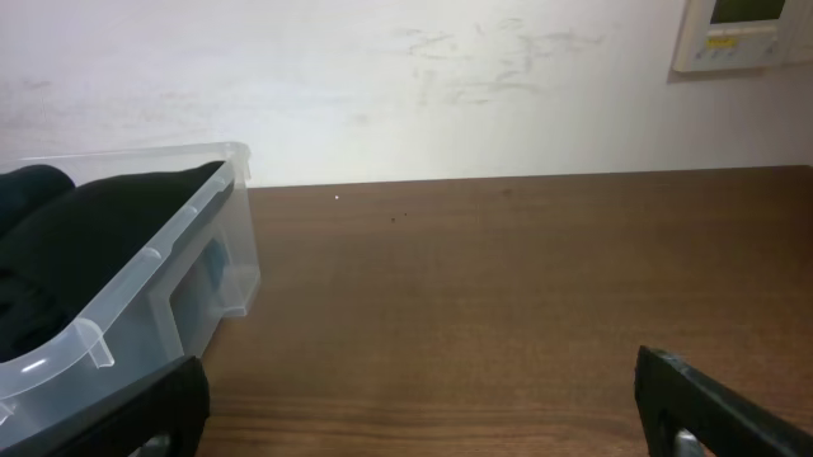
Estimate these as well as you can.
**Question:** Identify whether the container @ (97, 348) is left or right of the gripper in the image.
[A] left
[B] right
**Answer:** A

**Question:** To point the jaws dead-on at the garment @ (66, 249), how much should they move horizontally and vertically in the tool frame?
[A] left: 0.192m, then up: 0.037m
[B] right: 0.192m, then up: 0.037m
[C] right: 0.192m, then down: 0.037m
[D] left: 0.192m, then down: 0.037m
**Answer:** D

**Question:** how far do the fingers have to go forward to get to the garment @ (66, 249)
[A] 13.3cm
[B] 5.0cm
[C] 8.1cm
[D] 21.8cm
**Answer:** A

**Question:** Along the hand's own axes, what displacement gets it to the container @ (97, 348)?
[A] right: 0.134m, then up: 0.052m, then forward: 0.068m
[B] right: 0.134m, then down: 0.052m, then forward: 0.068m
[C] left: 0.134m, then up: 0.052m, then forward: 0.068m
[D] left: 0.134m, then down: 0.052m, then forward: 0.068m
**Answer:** D

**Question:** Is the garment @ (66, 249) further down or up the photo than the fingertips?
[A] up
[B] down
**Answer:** A

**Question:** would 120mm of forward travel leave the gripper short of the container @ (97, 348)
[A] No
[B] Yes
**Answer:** A

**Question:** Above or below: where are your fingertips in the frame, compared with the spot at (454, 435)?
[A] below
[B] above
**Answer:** B

